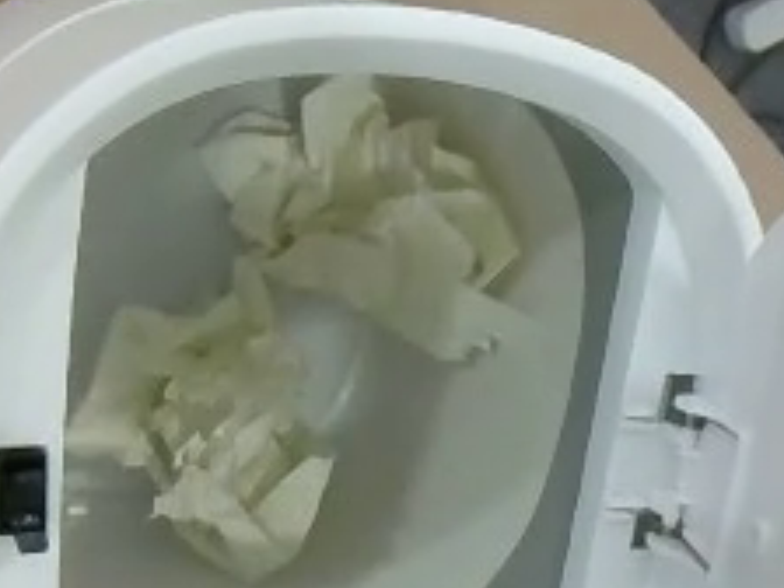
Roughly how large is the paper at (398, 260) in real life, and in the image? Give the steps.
True size ≈ 6.4 cm
Opposite edges: (302, 116), (463, 358)
Size in the image = √((463 - 302)² + (358 - 116)²) = 291 px
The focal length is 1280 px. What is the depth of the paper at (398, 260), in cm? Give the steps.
Depth = focal length × true size / size in the image = 1280 × 6.4 / 291 = 28.2 cm
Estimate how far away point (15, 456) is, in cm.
15.1
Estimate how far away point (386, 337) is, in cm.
29.5
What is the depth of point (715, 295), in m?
0.192
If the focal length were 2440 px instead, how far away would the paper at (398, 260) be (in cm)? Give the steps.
Depth = focal length × true size / size in the image = 2440 × 6.4 / 291 = 53.7 cm
